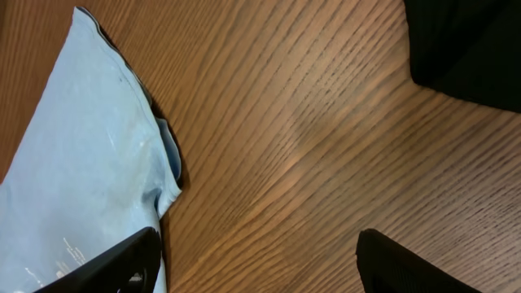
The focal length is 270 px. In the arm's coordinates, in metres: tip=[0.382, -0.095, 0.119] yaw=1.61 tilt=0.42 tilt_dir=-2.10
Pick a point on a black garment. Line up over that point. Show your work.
Black garment: at (464, 31)
Spot straight below the gripper: (314, 158)
Gap right in the picture ≈ 0.087 m
Gap up in the picture ≈ 0.089 m
Picture right, in the arm's axes = (cos(yaw), sin(yaw)) = (cos(1.61), sin(1.61)) = (-0.039, 0.999)
Picture up, in the arm's axes = (-sin(yaw), cos(yaw)) = (-0.999, -0.039)
Move = gap right × picture right + gap up × picture up = 0.087 × (-0.039, 0.999) + 0.089 × (-0.999, -0.039) = (-0.092, 0.083) m
Target = tip + move = (0.382, -0.095) + (-0.092, 0.083) = (0.290, -0.012) m
Length of the move = √((-0.092)² + 0.083²) = 0.124 m
Lined up before the move (within 0.02 m)? 0.124 ≥ 0.02, so no
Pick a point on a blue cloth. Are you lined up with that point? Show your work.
Blue cloth: at (89, 180)
Spot straight below the gripper: (314, 158)
Gap right in the picture ≈ -0.268 m
Gap up in the picture ≈ -0.056 m
Picture right, in the arm's axes = (cos(yaw), sin(yaw)) = (cos(1.61), sin(1.61)) = (-0.039, 0.999)
Picture up, in the arm's axes = (-sin(yaw), cos(yaw)) = (-0.999, -0.039)
Move = gap right × picture right + gap up × picture up = -0.268 × (-0.039, 0.999) + (-0.056) × (-0.999, -0.039) = (0.066, -0.266) m
Target = tip + move = (0.382, -0.095) + (0.066, -0.266) = (0.448, -0.361) m
Length of the move = √(0.066² + (-0.266)²) = 0.274 m
Lined up (within 0.02 m)? 0.274 ≥ 0.02, so no
